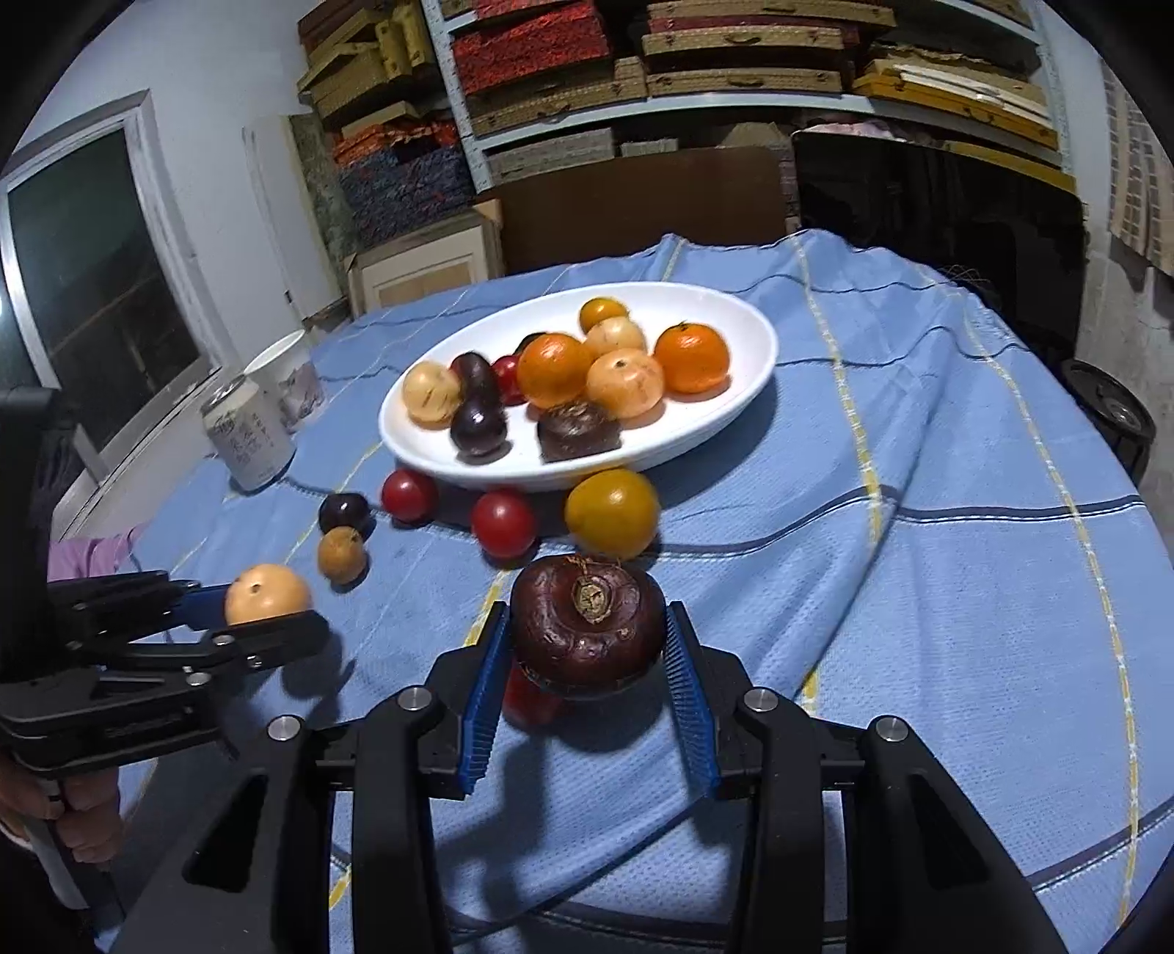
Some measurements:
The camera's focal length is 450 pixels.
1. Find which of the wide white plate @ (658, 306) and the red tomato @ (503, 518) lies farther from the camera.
the wide white plate
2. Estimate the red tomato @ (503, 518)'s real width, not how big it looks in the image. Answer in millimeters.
27 millimeters
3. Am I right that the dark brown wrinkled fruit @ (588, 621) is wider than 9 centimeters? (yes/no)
no
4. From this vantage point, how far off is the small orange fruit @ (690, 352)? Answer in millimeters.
234 millimeters
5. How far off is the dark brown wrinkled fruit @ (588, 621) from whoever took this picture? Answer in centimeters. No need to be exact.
11 centimeters
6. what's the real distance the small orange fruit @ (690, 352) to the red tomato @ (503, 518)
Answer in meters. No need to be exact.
0.14 meters
